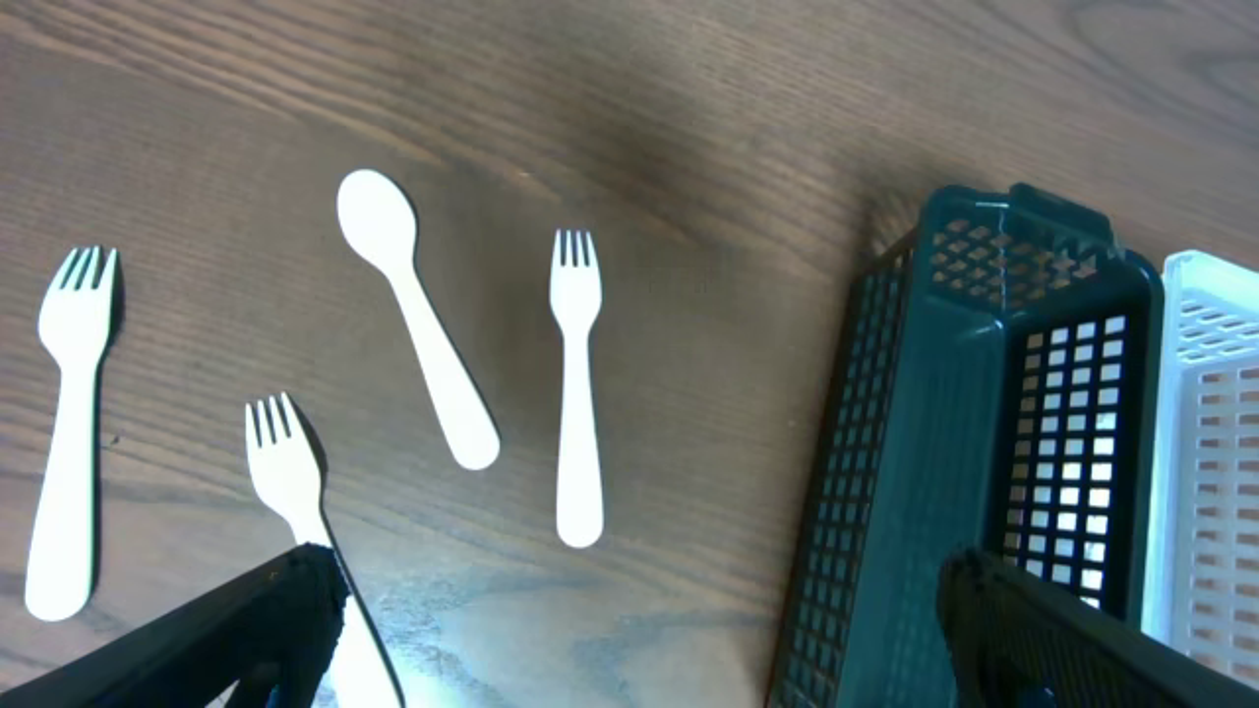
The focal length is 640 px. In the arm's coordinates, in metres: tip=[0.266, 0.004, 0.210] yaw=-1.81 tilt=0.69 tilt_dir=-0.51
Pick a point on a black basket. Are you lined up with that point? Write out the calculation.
Black basket: at (986, 443)
Where the gripper would land if it went straight down: (533, 518)
Offset right in the image ≈ 0.251 m
Offset up in the image ≈ 0.041 m
Image right, in the arm's axes = (cos(yaw), sin(yaw)) = (cos(-1.81), sin(-1.81)) = (-0.237, -0.972)
Image up, in the arm's axes = (-sin(yaw), cos(yaw)) = (0.972, -0.237)
Move = offset right · image right + offset up · image up = 0.251 · (-0.237, -0.972) + 0.041 · (0.972, -0.237) = (-0.020, -0.254) m
New position = tip + move = (0.266, 0.004) + (-0.020, -0.254) = (0.246, -0.250) m
Length of the move = √((-0.020)² + (-0.254)²) = 0.255 m
Lined up (within 0.02 m)? 0.255 ≥ 0.02, so no
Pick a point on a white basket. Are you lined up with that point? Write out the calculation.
White basket: at (1200, 612)
Where the gripper would land if it went straight down: (533, 518)
Offset right in the image ≈ 0.366 m
Offset up in the image ≈ -0.052 m
Image right, in the arm's axes = (cos(yaw), sin(yaw)) = (cos(-1.81), sin(-1.81)) = (-0.237, -0.972)
Image up, in the arm's axes = (-sin(yaw), cos(yaw)) = (0.972, -0.237)
Move = offset right · image right + offset up · image up = 0.366 · (-0.237, -0.972) + (-0.052) · (0.972, -0.237) = (-0.137, -0.343) m
New position = tip + move = (0.266, 0.004) + (-0.137, -0.343) = (0.129, -0.339) m
Length of the move = √((-0.137)² + (-0.343)²) = 0.369 m
Lined up (within 0.02 m)? 0.369 ≥ 0.02, so no
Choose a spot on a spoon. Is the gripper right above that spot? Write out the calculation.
Spoon: at (374, 207)
Where the gripper would land if it went straight down: (533, 518)
Offset right in the image ≈ -0.085 m
Offset up in the image ≈ 0.150 m
Image right, in the arm's axes = (cos(yaw), sin(yaw)) = (cos(-1.81), sin(-1.81)) = (-0.237, -0.972)
Image up, in the arm's axes = (-sin(yaw), cos(yaw)) = (0.972, -0.237)
Move = offset right · image right + offset up · image up = -0.085 · (-0.237, -0.972) + 0.150 · (0.972, -0.237) = (0.166, 0.047) m
New position = tip + move = (0.266, 0.004) + (0.166, 0.047) = (0.432, 0.051) m
Length of the move = √(0.166² + 0.047²) = 0.173 m
Lined up (within 0.02 m)? 0.173 ≥ 0.02, so no
